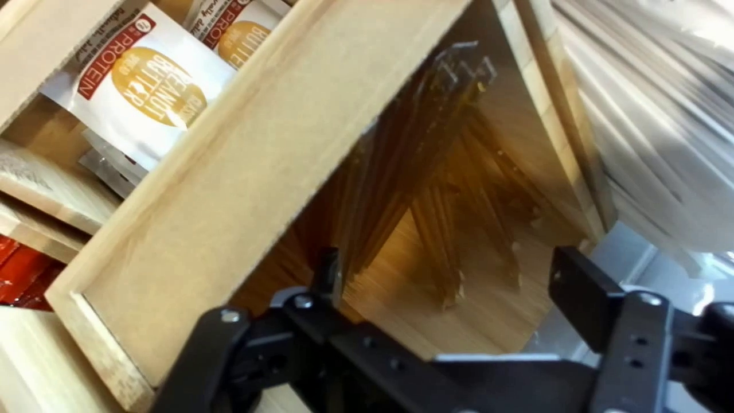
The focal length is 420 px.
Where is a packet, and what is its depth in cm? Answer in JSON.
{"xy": [144, 78], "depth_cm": 20.7}
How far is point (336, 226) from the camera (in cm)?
15.9
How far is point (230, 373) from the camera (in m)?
0.09
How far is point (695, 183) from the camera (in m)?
0.17
